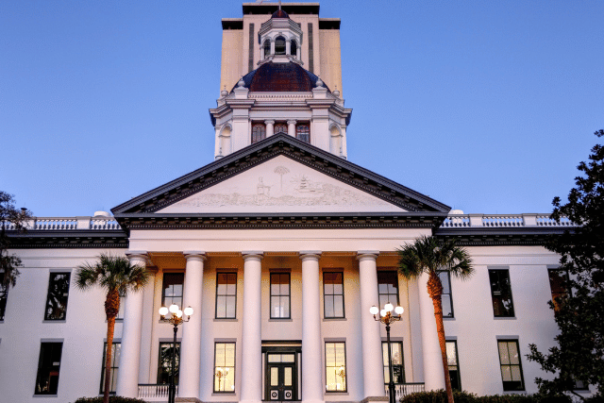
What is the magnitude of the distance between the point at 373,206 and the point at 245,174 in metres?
6.38

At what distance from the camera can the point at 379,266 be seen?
103ft

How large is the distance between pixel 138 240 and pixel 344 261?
1035 centimetres

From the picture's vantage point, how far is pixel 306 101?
144 feet

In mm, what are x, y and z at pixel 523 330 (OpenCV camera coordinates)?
(10971, 6426, 30392)

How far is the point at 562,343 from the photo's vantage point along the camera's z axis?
24.6 metres

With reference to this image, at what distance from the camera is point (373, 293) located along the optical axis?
2806 cm

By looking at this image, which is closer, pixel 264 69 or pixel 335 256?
pixel 335 256

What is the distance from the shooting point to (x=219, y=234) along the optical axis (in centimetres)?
2881

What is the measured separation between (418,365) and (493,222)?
346 inches

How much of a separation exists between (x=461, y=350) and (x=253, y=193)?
12729 mm

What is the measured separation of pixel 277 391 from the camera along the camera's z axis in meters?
29.5

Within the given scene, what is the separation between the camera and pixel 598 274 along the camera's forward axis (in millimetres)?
25422

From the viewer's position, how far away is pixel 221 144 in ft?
145

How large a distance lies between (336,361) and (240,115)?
20.4m

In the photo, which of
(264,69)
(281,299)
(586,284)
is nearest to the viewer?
(586,284)

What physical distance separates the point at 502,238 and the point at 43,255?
23.8 metres

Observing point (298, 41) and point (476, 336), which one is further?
point (298, 41)

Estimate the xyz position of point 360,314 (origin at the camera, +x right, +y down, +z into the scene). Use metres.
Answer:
(2.88, 5.64, 30.20)

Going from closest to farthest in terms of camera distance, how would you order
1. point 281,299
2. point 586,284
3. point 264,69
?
point 586,284
point 281,299
point 264,69

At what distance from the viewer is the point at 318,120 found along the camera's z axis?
43741 millimetres

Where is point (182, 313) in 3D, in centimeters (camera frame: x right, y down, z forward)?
(-556, 523, 2793)

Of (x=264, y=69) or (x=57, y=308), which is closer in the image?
(x=57, y=308)
